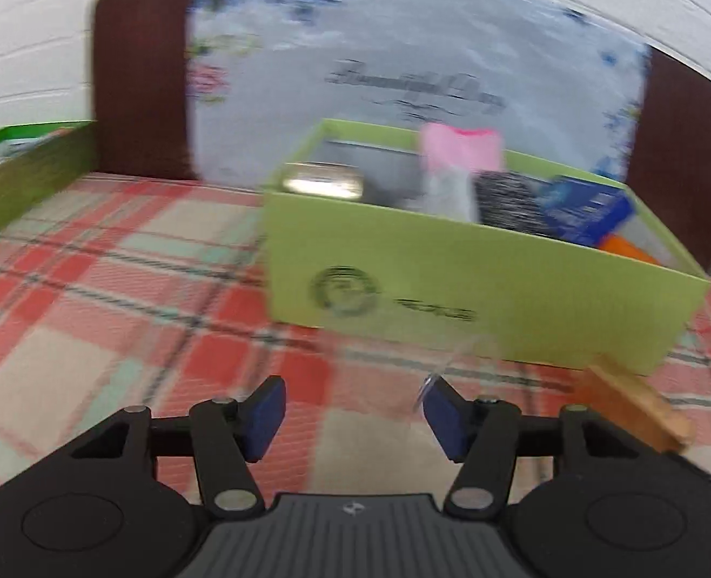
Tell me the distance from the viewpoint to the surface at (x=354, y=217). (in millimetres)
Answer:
193 millimetres.
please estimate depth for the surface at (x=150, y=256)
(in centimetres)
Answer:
28.8 centimetres.
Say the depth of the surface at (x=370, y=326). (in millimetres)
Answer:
234 millimetres.
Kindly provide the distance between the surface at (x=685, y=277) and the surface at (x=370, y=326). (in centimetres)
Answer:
19.8 centimetres.
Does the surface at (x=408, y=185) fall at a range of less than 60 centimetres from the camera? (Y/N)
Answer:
Y.
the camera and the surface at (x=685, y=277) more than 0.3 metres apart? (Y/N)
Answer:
N.
